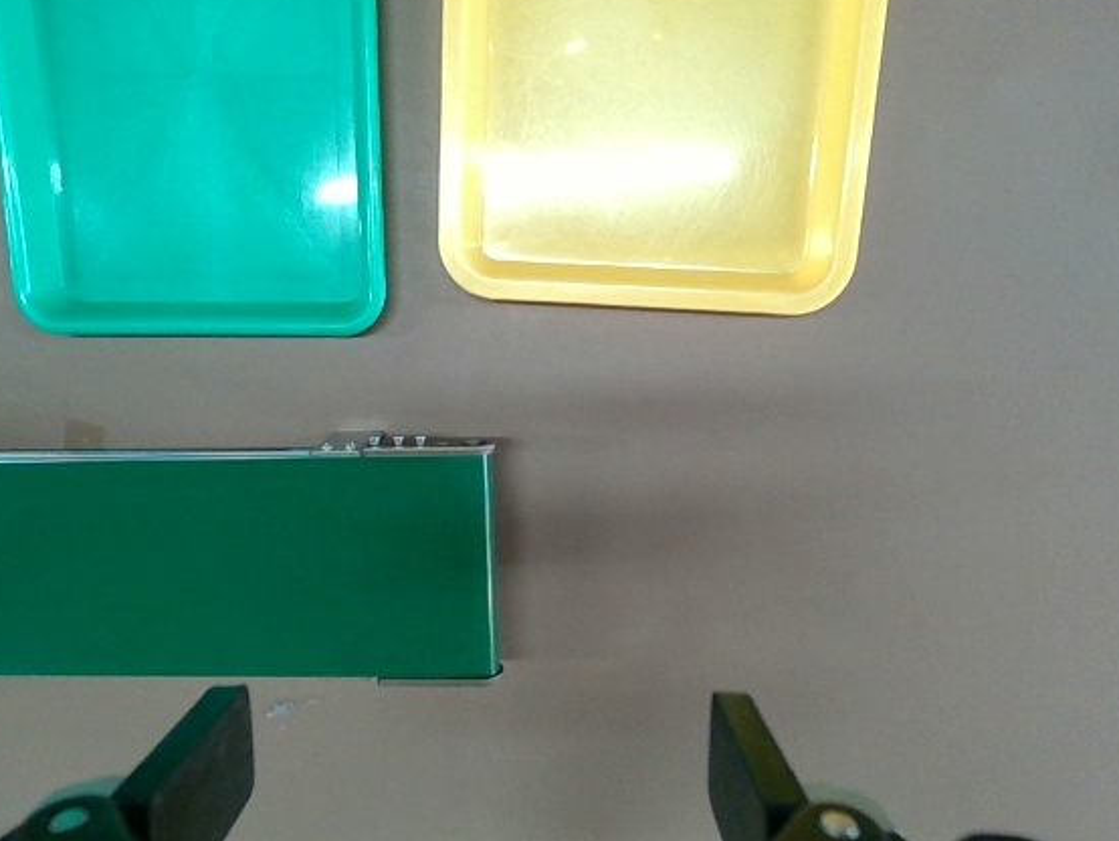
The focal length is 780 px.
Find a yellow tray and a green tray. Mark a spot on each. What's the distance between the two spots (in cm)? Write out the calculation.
Yellow tray: pixel (659, 110), depth ≈ 50.2 cm
Green tray: pixel (182, 83), depth ≈ 51.2 cm
Difference in the image plane ≈ 31.4 cm
Depth difference = 51.2 - 50.2 = 1.0 cm
Distance = √(difference in the image plane² + depth difference²) = √(31.4² + 1.0²) = 31.4 cm
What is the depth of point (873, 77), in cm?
47.0
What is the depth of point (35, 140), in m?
0.516
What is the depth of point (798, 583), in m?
0.564
